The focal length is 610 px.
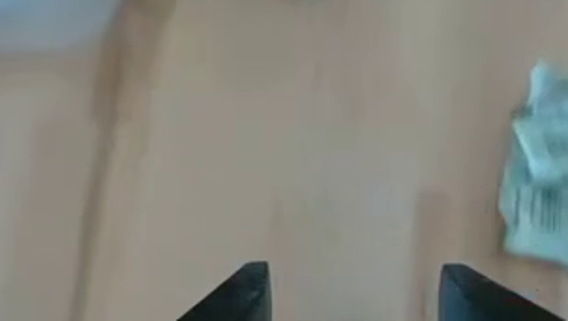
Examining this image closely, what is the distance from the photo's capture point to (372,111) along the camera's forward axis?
191mm

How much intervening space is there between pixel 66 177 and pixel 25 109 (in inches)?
1.18

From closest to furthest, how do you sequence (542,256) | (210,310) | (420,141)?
(210,310), (542,256), (420,141)

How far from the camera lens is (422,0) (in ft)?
0.662

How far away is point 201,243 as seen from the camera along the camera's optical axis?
184mm

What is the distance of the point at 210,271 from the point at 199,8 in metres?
0.090

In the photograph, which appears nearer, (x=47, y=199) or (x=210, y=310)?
(x=210, y=310)

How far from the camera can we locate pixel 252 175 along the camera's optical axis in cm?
18.9

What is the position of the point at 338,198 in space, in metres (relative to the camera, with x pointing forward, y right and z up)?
(0.183, 0.017, -0.011)

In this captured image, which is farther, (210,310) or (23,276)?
(23,276)

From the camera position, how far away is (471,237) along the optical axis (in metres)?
0.174

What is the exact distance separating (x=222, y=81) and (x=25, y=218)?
7.6 centimetres

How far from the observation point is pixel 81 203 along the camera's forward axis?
0.193m

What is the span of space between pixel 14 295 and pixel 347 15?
0.138 metres

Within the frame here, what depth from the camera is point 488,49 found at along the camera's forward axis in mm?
193

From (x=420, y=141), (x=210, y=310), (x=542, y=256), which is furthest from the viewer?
(x=420, y=141)

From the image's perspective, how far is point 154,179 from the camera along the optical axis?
19.3 centimetres

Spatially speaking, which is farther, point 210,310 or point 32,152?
point 32,152

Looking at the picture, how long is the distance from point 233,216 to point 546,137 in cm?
9.4

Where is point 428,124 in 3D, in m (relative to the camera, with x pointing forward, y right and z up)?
(0.187, 0.045, 0.011)

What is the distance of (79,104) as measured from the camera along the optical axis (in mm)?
205

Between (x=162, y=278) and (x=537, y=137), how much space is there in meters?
0.117

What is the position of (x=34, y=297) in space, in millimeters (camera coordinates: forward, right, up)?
(185, -76, -42)
